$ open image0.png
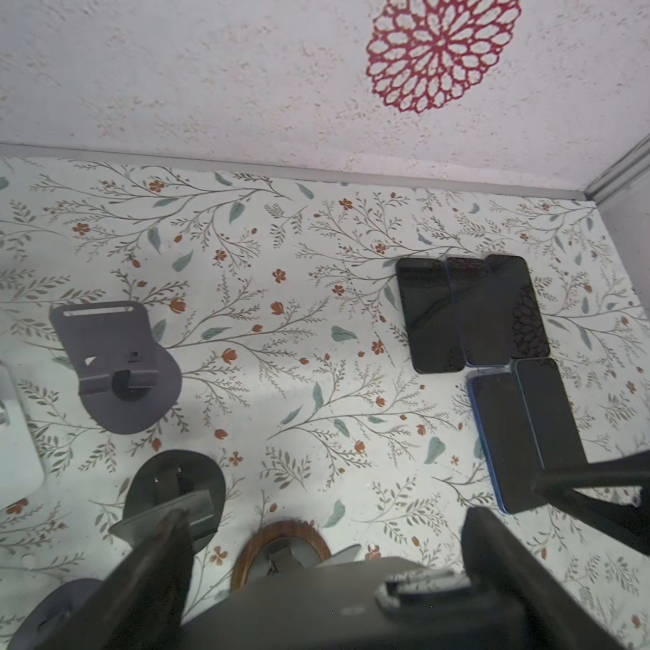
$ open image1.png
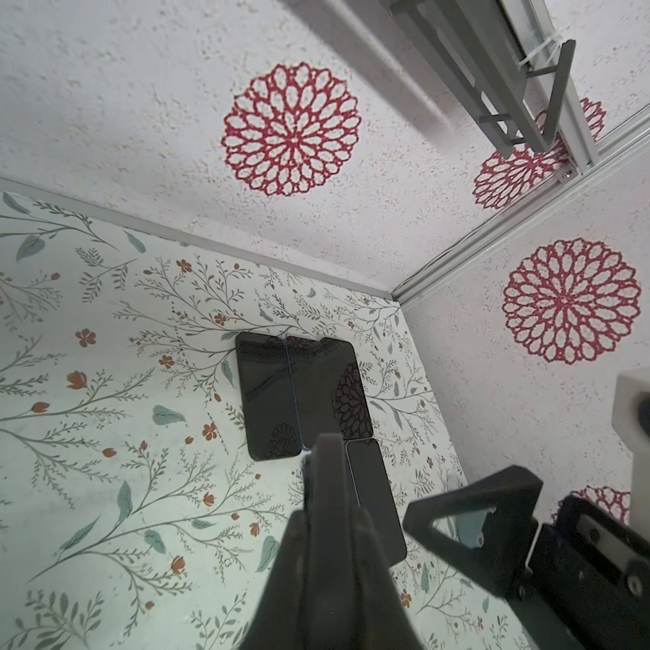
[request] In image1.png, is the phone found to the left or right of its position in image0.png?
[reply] left
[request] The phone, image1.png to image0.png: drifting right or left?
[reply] right
